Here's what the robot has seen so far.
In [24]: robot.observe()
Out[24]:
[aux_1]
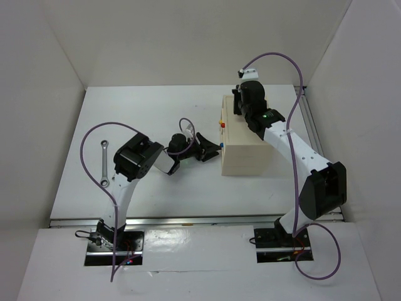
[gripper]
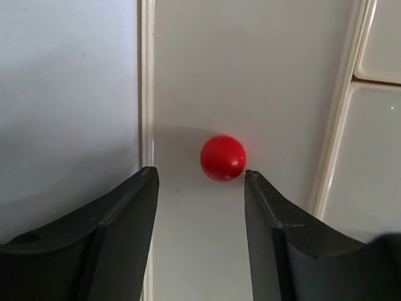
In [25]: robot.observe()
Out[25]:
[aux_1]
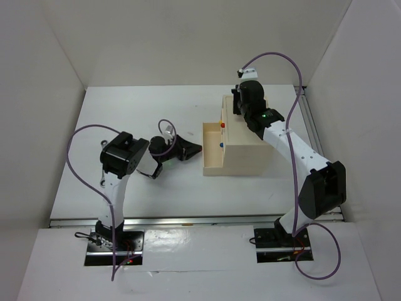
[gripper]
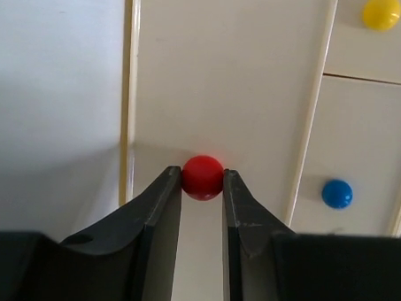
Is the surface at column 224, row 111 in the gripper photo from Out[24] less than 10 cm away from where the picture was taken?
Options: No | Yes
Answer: No
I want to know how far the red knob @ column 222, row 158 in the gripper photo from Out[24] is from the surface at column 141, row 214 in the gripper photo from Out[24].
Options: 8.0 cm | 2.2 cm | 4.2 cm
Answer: 4.2 cm
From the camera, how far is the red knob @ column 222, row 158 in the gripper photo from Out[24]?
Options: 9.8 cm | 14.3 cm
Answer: 14.3 cm
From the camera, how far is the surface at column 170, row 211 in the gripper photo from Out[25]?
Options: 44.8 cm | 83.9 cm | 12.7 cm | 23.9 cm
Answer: 12.7 cm
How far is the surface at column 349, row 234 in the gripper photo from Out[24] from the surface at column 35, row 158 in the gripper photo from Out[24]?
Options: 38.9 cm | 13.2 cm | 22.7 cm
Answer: 13.2 cm
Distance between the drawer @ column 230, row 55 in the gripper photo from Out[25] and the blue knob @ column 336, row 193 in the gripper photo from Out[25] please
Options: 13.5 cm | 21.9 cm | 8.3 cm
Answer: 13.5 cm
